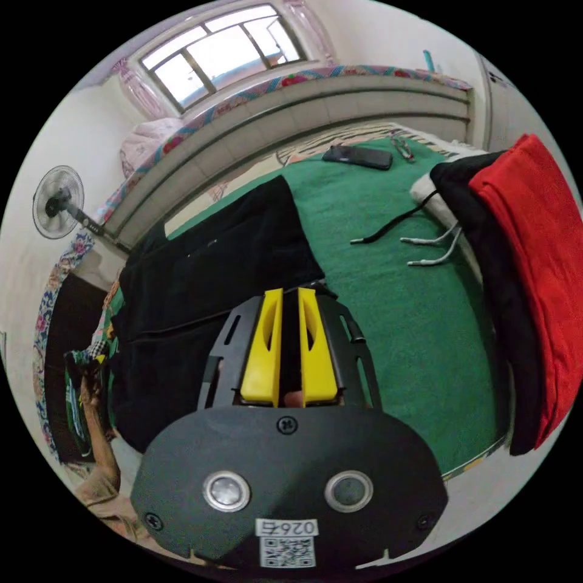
what is distance of the spot at (x=257, y=175) to the camera
Approximately 0.595 m
Estimate the camera's range to the spot at (x=422, y=207).
Approximately 0.264 m
The spot at (x=413, y=320) vs the spot at (x=367, y=161): is the first one nearer the camera?
Yes
Determine whether the spot at (x=275, y=256) is positioned farther from the camera than the spot at (x=226, y=148).
No
Depth estimate for the spot at (x=325, y=209), please.
Approximately 0.367 m
How far would I have to move to get from the spot at (x=422, y=207) to the spot at (x=257, y=175) in a straight line?
Approximately 0.618 m
